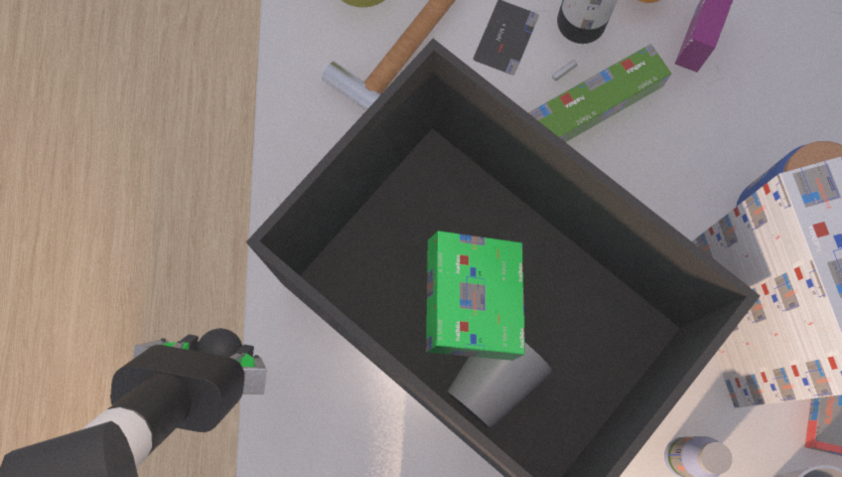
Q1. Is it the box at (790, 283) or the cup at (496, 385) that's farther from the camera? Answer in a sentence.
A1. The cup is the farther one.

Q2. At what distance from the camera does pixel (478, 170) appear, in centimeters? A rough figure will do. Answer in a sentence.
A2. Its depth is about 106 centimeters.

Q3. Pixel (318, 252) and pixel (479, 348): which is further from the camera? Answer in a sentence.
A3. Pixel (318, 252) is further.

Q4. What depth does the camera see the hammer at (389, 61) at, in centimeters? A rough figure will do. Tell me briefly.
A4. Looks like 107 centimeters.

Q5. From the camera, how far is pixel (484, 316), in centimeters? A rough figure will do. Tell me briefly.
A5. Around 90 centimeters.

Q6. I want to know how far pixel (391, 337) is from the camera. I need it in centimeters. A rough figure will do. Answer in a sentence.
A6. That's 102 centimeters.

